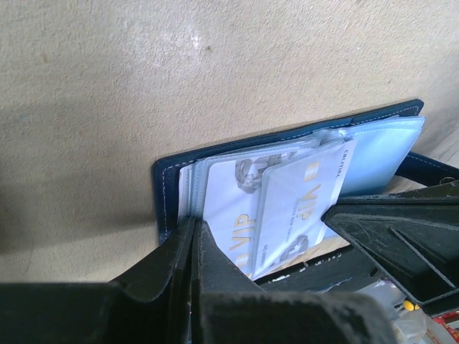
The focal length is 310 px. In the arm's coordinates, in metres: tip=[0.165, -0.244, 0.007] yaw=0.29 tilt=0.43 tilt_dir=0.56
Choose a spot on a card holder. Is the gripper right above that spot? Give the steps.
Card holder: pixel (423, 170)
Spot straight below the gripper: (188, 215)
Error right in the picture ≈ 0.167 m
Error up in the picture ≈ -0.018 m (measured in the arm's xy plane; from this camera angle, the point appears above the landing spot)
Picture right, in the arm's axes = (cos(yaw), sin(yaw)) = (cos(0.29), sin(0.29)) = (0.958, 0.286)
Picture up, in the arm's axes = (-sin(yaw), cos(yaw)) = (-0.286, 0.958)
Move = error right · picture right + error up · picture up = 0.167 · (0.958, 0.286) + (-0.018) · (-0.286, 0.958) = (0.165, 0.031) m
Goal = tip + move = (0.165, -0.244) + (0.165, 0.031) = (0.330, -0.213) m
Length of the move = √(0.165² + 0.031²) = 0.168 m
Lined up (within 0.02 m)? 0.168 ≥ 0.02, so no
